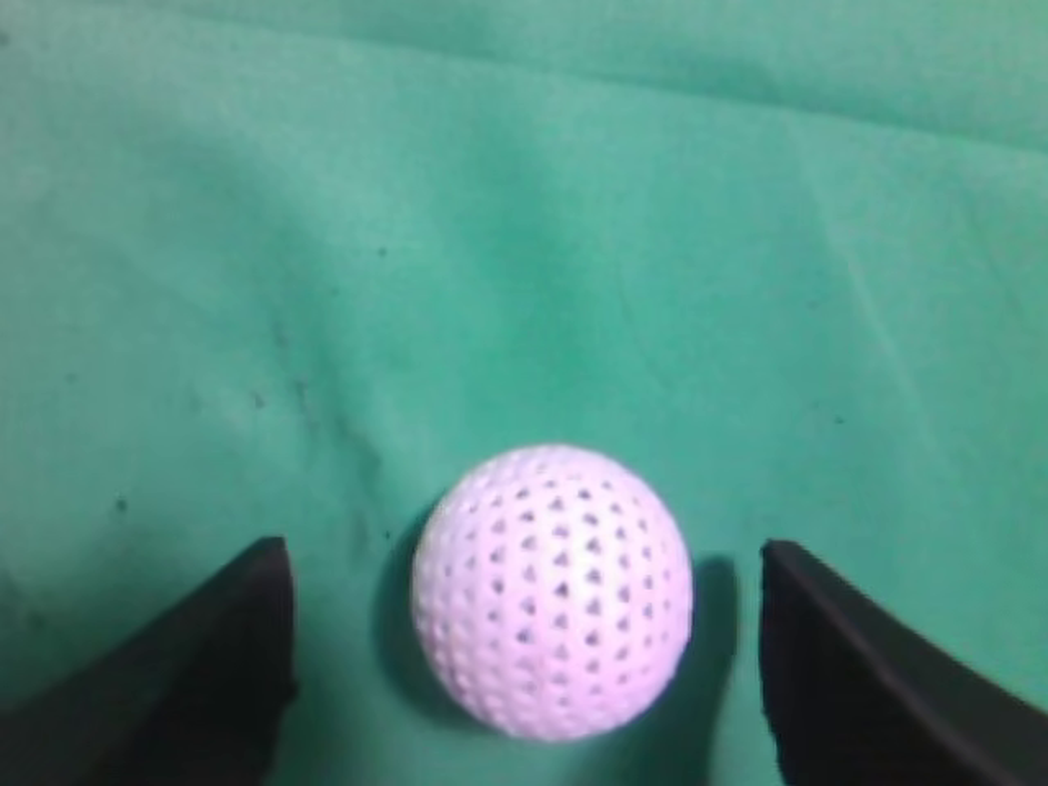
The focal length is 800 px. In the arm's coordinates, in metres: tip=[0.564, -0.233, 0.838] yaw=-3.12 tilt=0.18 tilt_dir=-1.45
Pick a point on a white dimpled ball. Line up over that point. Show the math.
White dimpled ball: at (552, 591)
Going straight down, the gripper lands at: (520, 532)
Error right in the image ≈ 0.004 m
Error up in the image ≈ 0.002 m
Image right, in the arm's axes = (cos(yaw), sin(yaw)) = (cos(-3.12), sin(-3.12)) = (-1.000, -0.022)
Image up, in the arm's axes = (-sin(yaw), cos(yaw)) = (0.022, -1.000)
Move = error right * image right + error up * image up = 0.004 * (-1.000, -0.022) + 0.002 * (0.022, -1.000) = (-0.004, -0.002) m
New position = tip + move = (0.564, -0.233) + (-0.004, -0.002) = (0.560, -0.235) m
Distance to move = sqrt((-0.004)^2 + (-0.002)^2) = 0.004 m
Lined up already (within 0.02 m)? 0.004 < 0.02, so yes
